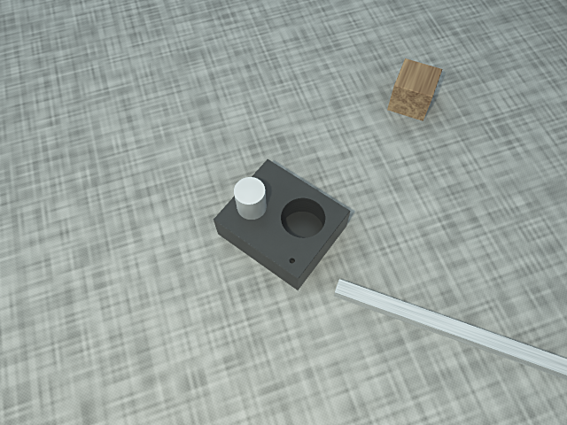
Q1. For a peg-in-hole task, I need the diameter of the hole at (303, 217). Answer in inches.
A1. About 1.6 inches.

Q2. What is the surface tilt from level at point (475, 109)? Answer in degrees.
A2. About 0 degrees.

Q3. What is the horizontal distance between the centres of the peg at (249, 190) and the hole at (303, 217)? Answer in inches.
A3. About 1.9 inches.

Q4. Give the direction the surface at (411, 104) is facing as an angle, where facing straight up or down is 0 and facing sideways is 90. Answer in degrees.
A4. About 90 degrees.

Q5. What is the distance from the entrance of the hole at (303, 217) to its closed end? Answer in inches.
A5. About 1.1 inches.

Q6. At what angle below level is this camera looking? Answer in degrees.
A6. About 63 degrees.

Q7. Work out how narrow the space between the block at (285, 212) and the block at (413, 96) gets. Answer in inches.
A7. About 5.6 inches.

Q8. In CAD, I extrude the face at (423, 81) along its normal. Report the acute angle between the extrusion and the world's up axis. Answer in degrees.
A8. About 0 degrees.

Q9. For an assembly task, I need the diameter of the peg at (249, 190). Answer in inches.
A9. About 1.1 inches.

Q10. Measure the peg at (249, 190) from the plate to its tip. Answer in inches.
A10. About 1.2 inches.

